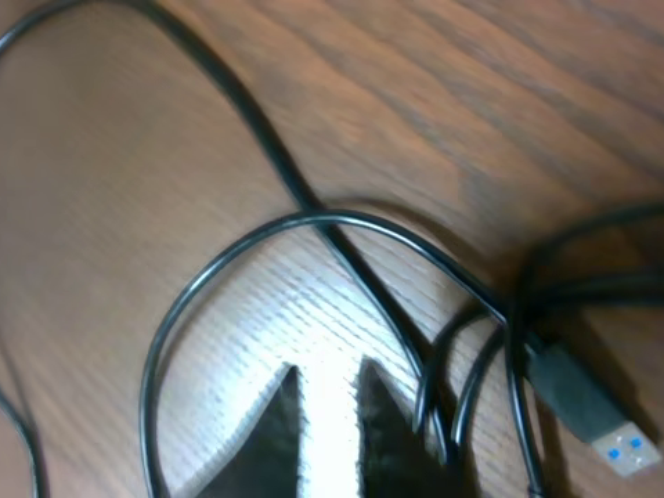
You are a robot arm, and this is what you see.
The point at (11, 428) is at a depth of 214 millimetres.
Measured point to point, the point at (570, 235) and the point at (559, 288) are 15 millimetres apart.
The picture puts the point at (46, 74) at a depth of 196 millimetres.
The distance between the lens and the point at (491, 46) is 130 millimetres.
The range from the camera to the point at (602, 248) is 122 millimetres.
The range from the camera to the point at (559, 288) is 126 millimetres.
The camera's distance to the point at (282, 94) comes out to 154 millimetres.
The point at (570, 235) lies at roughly 125 millimetres from the camera.
